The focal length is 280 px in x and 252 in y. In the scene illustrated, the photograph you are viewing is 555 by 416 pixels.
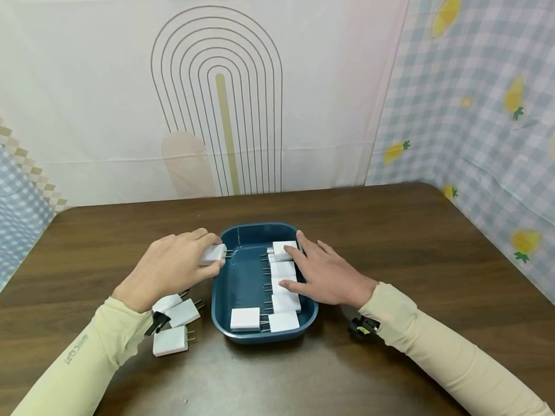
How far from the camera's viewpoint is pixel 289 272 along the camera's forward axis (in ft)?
1.70

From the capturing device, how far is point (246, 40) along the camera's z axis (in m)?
0.49

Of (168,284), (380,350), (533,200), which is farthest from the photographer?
(533,200)

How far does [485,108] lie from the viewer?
0.58 meters

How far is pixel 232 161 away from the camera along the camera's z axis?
0.66 metres

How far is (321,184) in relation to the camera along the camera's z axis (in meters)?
0.76

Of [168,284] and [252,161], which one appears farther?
[252,161]

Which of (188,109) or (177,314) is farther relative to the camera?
(188,109)

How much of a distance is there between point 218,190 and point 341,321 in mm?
452

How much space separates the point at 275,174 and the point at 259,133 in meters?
0.13

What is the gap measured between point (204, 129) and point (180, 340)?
44.7 cm

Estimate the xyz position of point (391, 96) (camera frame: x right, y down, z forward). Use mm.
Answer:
(244, -266, 593)

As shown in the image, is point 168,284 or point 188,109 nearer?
point 168,284

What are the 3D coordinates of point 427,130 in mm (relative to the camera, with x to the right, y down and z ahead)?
(374, -214, 686)

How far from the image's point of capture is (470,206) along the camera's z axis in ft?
2.13

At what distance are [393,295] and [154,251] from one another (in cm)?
33.9

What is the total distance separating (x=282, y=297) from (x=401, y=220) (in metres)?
0.38

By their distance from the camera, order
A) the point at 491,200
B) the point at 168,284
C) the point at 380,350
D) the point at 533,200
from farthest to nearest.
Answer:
1. the point at 491,200
2. the point at 533,200
3. the point at 380,350
4. the point at 168,284

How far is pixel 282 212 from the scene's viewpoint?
679 millimetres

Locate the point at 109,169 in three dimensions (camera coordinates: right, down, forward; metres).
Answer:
(-0.389, -0.098, 0.639)

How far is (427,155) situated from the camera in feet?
2.44

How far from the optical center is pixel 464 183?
0.66 m

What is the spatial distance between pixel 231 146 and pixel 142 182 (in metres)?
0.25
